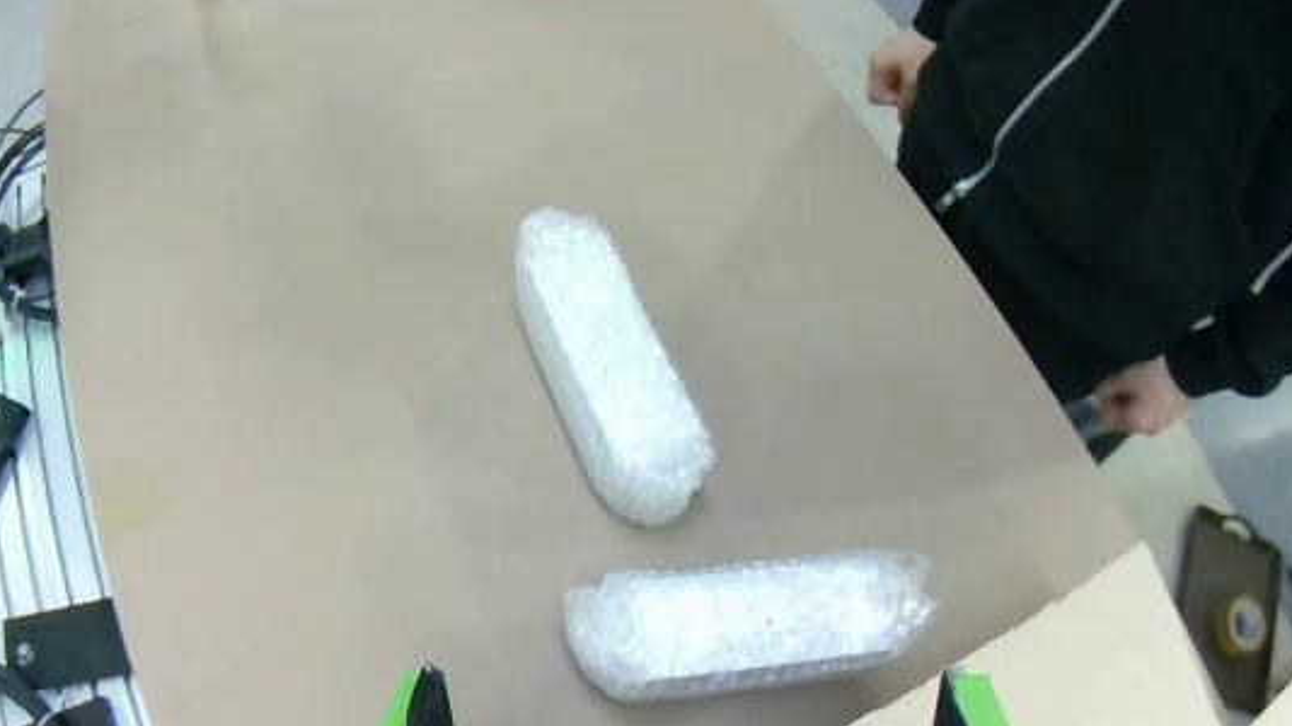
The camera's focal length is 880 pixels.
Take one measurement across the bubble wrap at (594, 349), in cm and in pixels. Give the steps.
Real size ≈ 17.8 cm
Opposite edges: (530, 219), (677, 514)
Size in the image = √((677 − 530)² + (514 − 219)²) = 330 px
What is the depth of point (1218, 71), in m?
0.418
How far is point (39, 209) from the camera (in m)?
0.679
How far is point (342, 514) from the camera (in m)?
0.471
